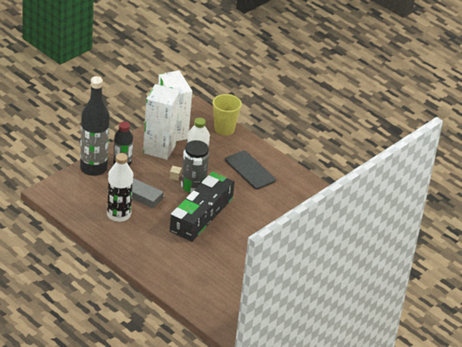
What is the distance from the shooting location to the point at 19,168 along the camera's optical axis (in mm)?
5762

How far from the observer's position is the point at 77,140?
5.912 metres

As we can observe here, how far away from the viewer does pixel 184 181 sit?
169.58 inches

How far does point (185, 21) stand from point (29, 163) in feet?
3.715

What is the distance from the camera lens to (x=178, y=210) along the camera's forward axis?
4.170 meters

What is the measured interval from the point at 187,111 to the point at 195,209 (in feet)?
1.230

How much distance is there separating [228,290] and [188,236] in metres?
0.211

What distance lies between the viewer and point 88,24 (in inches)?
246.57

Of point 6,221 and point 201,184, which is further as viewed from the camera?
point 6,221

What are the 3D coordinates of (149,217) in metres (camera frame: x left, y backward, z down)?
(0.220, -4.233, 0.119)

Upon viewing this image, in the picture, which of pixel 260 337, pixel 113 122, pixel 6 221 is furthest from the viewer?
pixel 113 122

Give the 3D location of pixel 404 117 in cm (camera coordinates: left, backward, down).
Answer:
(-68.3, -619.2, -22.0)

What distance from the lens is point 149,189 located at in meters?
4.283

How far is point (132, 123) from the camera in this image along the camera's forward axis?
6020 millimetres

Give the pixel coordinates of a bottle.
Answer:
(94, 132)

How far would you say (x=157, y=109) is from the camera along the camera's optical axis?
14.196ft

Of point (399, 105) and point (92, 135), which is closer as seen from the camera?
point (92, 135)

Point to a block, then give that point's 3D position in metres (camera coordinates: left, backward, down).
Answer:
(175,173), at (0.152, -4.347, -0.001)

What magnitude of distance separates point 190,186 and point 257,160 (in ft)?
0.828
